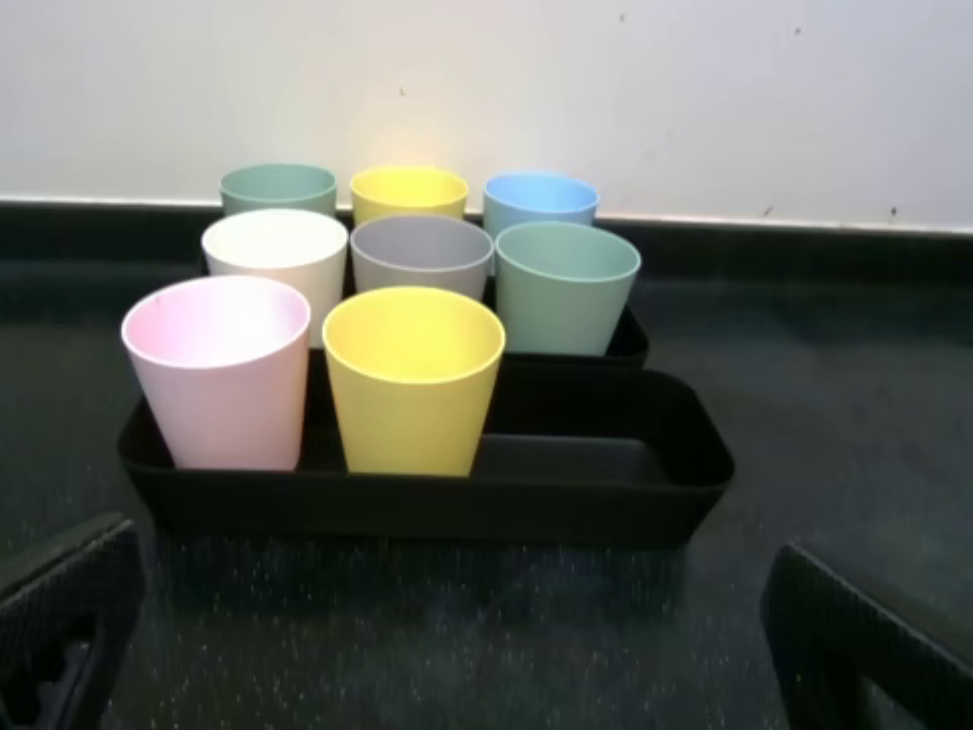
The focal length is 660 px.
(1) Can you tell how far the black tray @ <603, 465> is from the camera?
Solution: Around 33.9 cm.
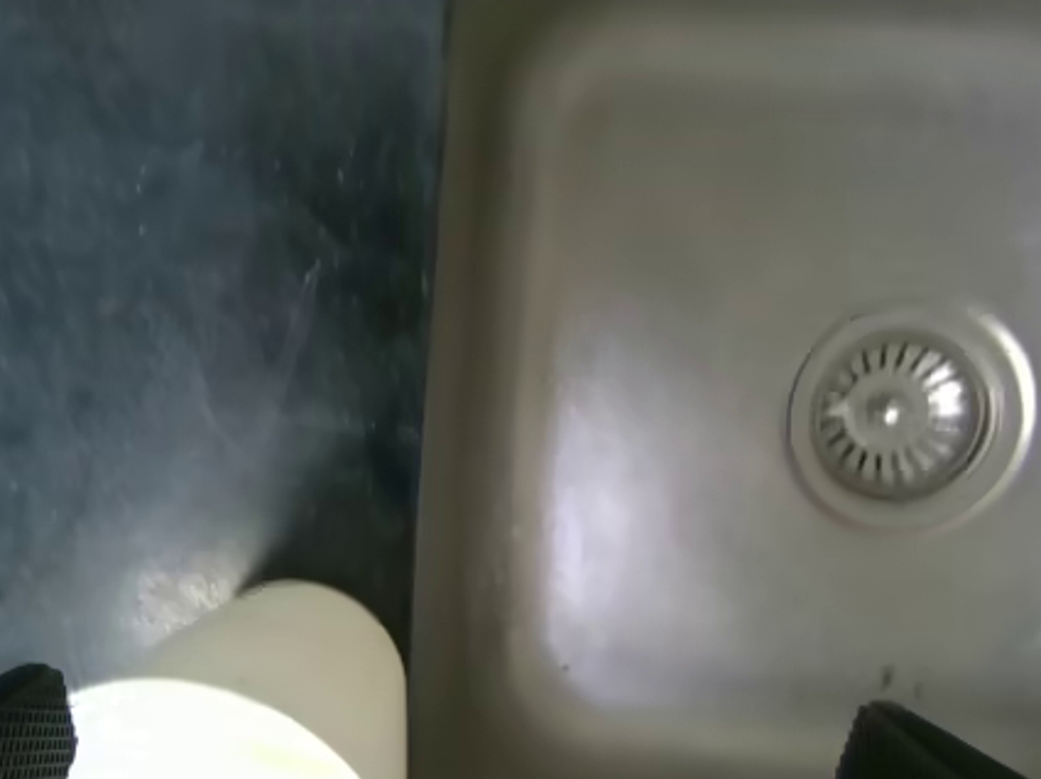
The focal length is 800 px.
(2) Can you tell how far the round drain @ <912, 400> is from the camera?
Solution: Around 40.6 cm.
